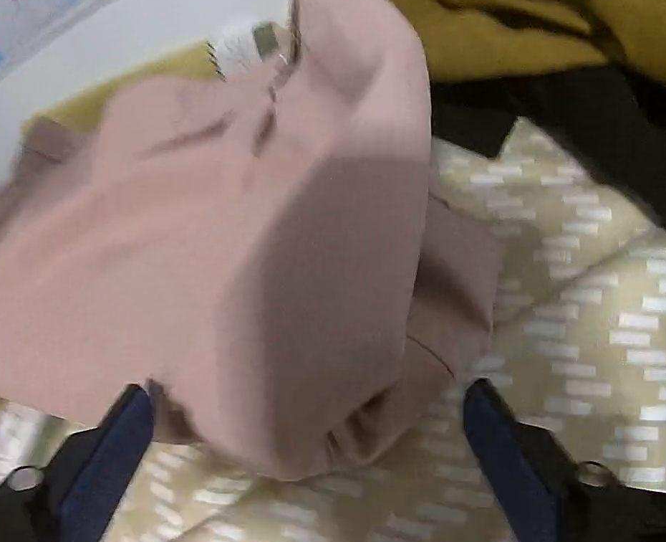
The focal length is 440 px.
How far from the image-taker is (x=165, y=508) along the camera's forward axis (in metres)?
0.143

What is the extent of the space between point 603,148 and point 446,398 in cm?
12.2

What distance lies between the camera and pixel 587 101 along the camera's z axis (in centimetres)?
15.2

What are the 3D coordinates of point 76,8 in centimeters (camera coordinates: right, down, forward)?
(-27.3, -28.9, 35.8)

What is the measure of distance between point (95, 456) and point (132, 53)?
461mm

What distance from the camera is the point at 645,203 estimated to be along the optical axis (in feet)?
0.483

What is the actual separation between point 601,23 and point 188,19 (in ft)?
1.189

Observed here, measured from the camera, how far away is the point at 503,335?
143mm

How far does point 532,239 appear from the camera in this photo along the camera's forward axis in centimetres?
16.3

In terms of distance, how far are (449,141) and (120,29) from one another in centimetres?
37.6

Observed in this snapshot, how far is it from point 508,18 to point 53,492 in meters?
0.225

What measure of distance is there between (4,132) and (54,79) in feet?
0.754

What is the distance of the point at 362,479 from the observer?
130 mm

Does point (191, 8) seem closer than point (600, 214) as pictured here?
No

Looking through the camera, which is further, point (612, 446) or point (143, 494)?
point (143, 494)

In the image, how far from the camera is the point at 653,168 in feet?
0.452

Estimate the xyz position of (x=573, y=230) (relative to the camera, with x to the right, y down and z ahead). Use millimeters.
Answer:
(96, -16, 157)

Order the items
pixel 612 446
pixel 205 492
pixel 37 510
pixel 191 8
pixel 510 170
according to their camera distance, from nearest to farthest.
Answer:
pixel 37 510 < pixel 612 446 < pixel 205 492 < pixel 510 170 < pixel 191 8

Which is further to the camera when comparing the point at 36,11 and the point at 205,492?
the point at 36,11

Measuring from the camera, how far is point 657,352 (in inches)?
4.49

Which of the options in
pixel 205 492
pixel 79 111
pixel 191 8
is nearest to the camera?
pixel 205 492

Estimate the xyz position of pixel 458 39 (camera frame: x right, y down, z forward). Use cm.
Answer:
(6.0, -10.6, 17.9)

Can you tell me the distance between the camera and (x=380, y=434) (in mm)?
128
